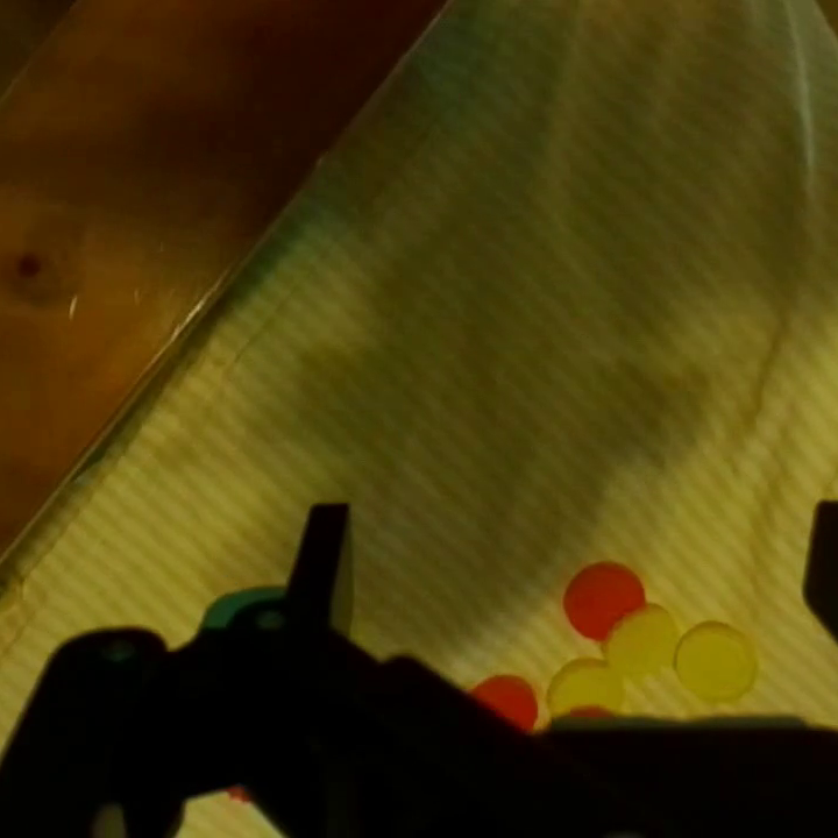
### How wide does the yellow chip at pixel (714, 655) measure?
About 3.5 centimetres

### Edge to edge, how wide is the red chip at pixel (604, 591)?
About 3.1 centimetres

### Along the viewing direction, how far away is the yellow chip at pixel (714, 655)?
About 34.2 centimetres

### What's the depth to the striped yellow cloth cover at pixel (672, 289)?
About 30.5 centimetres

